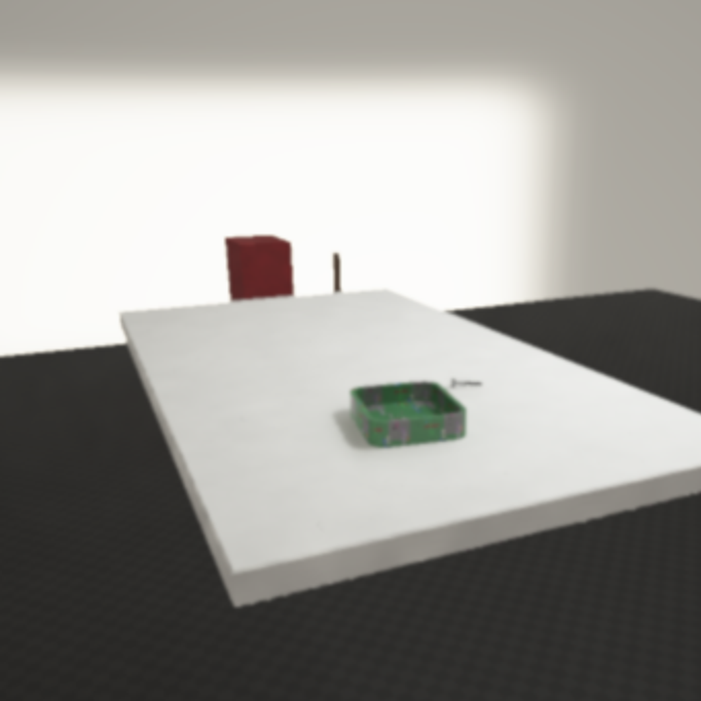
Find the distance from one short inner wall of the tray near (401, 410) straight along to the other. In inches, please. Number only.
4.3

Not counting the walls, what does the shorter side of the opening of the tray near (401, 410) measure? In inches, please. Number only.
3.7

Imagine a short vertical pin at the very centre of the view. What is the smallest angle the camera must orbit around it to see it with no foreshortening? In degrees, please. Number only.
15

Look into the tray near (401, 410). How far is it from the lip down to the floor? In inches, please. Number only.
0.9

